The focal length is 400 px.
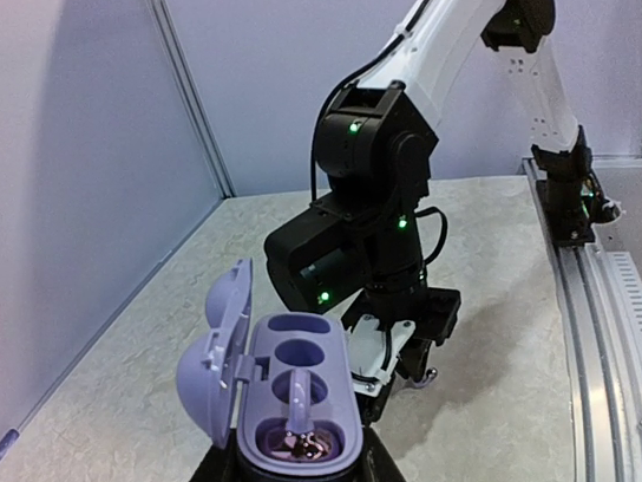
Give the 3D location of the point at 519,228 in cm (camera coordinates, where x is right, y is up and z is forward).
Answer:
(31.6, 1.9, 58.6)

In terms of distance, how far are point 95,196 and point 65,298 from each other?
0.198 meters

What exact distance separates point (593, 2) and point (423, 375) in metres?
0.725

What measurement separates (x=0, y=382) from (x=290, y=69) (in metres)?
0.820

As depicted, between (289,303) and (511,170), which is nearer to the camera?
(289,303)

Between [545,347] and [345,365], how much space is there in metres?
0.394

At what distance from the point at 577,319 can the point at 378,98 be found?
0.358 meters

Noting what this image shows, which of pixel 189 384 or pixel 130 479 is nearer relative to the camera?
pixel 189 384

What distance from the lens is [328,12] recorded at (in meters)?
0.722

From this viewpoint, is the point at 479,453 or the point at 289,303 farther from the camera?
the point at 479,453

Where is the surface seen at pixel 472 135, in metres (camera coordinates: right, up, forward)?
(0.317, 0.218, 0.778)

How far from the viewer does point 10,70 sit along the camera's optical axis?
479 millimetres

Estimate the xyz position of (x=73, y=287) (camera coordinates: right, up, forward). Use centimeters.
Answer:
(-43.6, -8.4, 61.4)

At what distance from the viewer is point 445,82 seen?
0.287 metres

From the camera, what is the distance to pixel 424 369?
0.385m

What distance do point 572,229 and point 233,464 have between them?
60.5cm

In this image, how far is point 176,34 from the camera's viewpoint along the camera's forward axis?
83.5 cm

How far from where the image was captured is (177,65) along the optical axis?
2.831 ft

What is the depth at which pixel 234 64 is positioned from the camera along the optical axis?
84.8 centimetres

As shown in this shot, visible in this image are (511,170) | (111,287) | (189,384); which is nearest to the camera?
(189,384)

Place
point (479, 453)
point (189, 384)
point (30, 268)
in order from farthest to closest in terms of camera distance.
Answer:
1. point (30, 268)
2. point (479, 453)
3. point (189, 384)

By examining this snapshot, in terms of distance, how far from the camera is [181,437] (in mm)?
414

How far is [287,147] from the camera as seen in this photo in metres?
0.933
